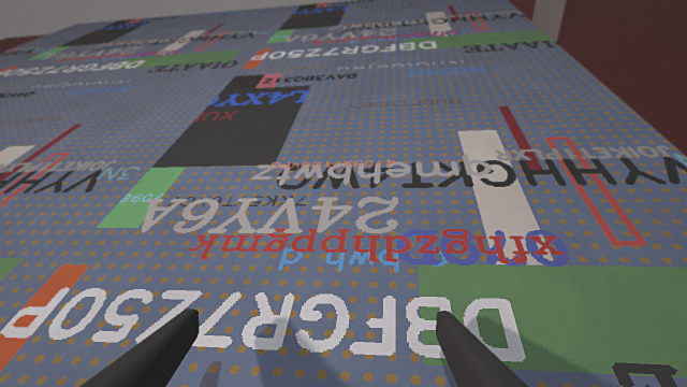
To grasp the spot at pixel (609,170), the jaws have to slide right.
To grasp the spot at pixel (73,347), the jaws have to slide left.
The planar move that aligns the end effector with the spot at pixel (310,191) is 1 centimetre to the left and 3 centimetres up.
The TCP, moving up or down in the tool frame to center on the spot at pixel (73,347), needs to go 2 centimetres down.
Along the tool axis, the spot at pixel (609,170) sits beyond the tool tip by 9 centimetres.
